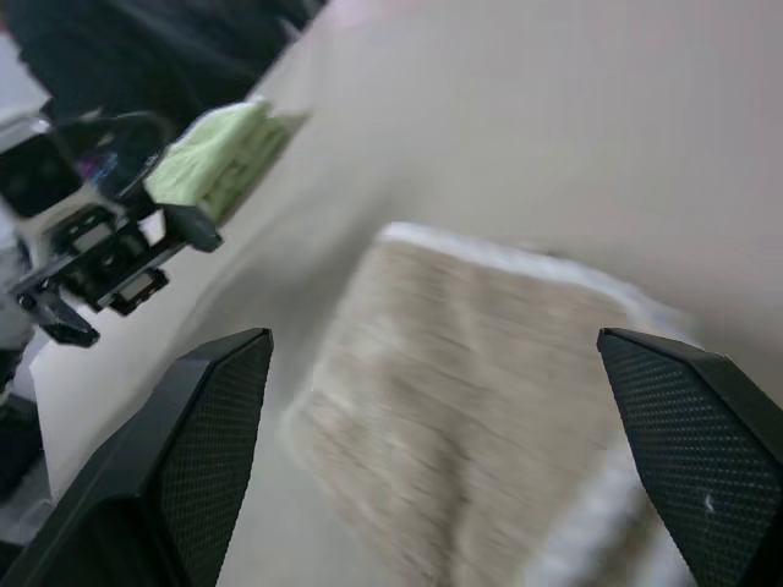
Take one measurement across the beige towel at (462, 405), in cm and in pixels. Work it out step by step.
Actual size ≈ 13.2 cm
Edges: (384, 558), (540, 256)
Apparent size = √((540 - 384)² + (558 - 256)²) = 340 px
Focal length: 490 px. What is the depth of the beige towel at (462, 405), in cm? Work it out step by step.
Distance = focal length · actual size / apparent size = 490 · 13.2 / 340 = 19.0 cm
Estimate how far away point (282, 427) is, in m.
0.25
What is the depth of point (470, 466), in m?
0.17
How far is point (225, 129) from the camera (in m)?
0.48
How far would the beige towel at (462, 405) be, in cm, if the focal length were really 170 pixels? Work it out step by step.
Distance = focal length · actual size / apparent size = 170 · 13.2 / 340 = 6.6 cm
